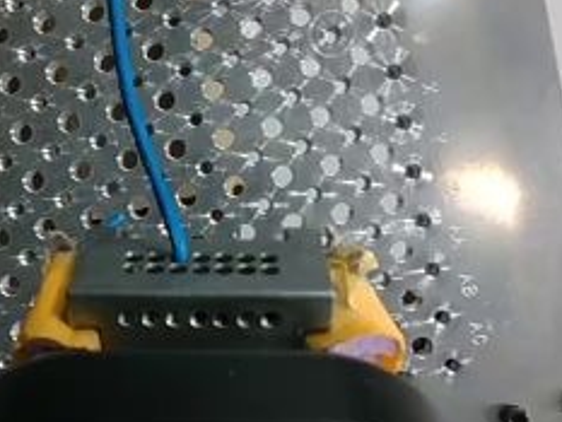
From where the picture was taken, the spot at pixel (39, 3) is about 11.8 inches away.
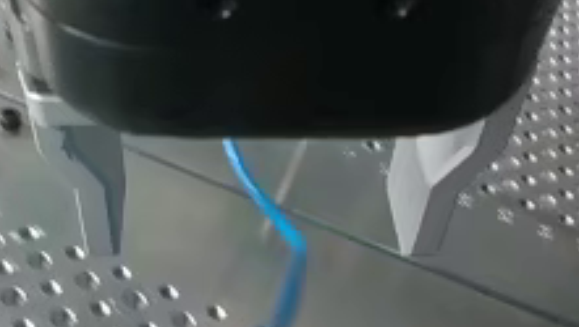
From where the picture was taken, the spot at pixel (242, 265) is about 12.8 inches away.
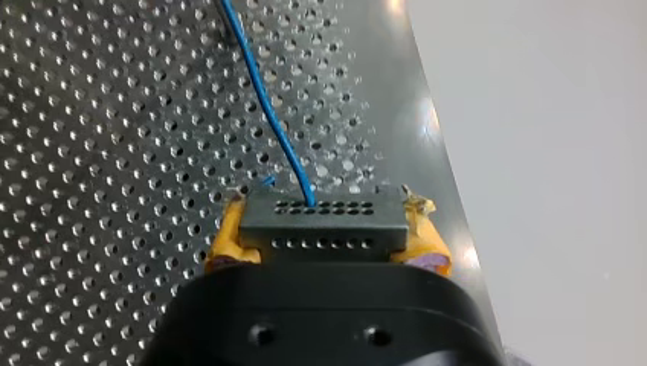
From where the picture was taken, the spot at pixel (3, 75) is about 14.3 inches away.
